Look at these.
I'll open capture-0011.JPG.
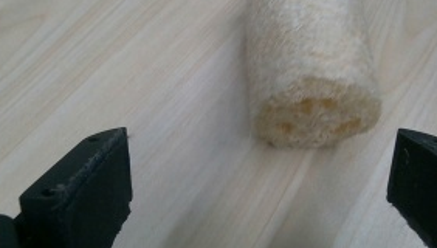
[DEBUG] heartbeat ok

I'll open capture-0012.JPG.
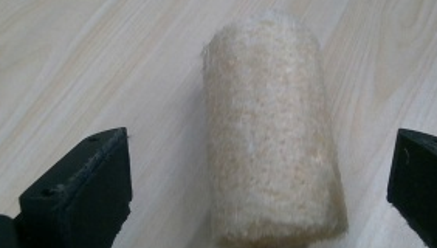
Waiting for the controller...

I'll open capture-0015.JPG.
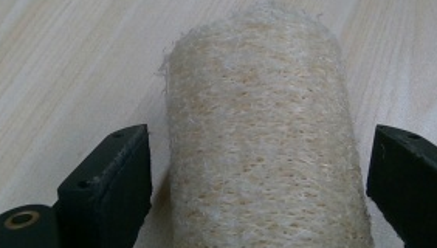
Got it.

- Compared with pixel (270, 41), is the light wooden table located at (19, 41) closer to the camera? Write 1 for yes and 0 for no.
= 0
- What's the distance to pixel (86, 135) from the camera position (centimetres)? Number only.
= 12.0
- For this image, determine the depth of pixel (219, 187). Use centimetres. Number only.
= 6.8
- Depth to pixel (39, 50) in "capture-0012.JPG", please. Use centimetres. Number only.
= 18.1
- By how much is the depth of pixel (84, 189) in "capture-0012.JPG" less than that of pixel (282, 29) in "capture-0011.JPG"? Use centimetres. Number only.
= 4.5
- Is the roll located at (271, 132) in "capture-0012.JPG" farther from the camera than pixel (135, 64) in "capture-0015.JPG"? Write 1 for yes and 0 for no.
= 0
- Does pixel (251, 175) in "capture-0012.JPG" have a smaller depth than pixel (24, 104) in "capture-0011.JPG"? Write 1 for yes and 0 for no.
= 1
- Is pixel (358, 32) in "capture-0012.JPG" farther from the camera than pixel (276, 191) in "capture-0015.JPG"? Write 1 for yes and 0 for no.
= 1
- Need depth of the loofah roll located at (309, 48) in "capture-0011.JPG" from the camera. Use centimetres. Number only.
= 10.7
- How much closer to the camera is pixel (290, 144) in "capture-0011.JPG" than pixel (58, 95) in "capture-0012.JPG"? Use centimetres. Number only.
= 3.2
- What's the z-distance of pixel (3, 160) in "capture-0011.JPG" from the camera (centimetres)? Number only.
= 14.0
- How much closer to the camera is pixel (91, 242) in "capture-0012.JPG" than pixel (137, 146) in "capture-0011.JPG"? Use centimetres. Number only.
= 6.9
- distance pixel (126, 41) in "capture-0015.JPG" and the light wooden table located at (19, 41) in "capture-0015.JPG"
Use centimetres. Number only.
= 4.2
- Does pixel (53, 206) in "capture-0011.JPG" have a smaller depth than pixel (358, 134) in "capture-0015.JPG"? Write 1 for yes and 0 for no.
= 1
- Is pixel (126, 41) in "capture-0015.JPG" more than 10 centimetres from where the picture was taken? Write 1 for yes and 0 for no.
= 1
